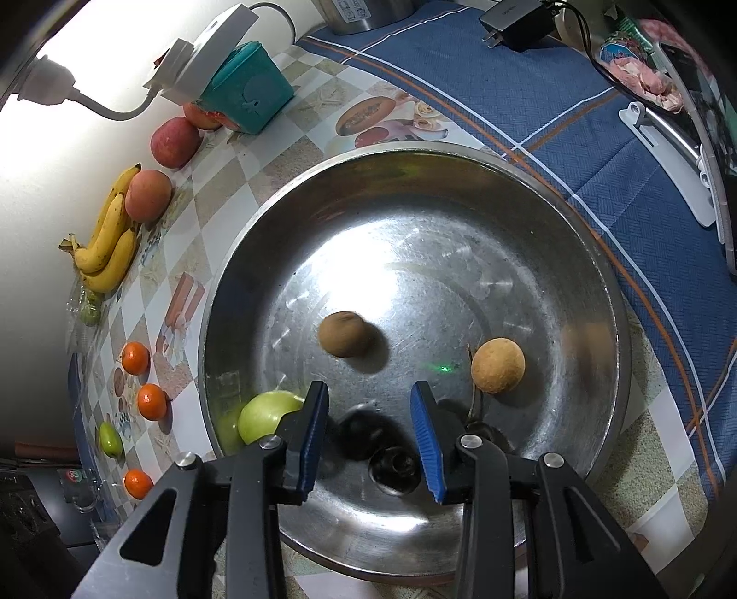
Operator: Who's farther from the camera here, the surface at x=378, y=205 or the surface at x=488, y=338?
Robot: The surface at x=378, y=205
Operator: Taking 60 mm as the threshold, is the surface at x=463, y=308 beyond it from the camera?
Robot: Yes
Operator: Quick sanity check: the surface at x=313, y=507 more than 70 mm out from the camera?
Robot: Yes
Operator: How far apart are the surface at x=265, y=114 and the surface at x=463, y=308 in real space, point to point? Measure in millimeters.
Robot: 264 mm
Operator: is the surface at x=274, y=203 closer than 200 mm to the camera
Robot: Yes
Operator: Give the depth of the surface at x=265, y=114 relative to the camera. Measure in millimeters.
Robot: 219 mm
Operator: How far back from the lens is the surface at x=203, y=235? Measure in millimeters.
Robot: 228 mm
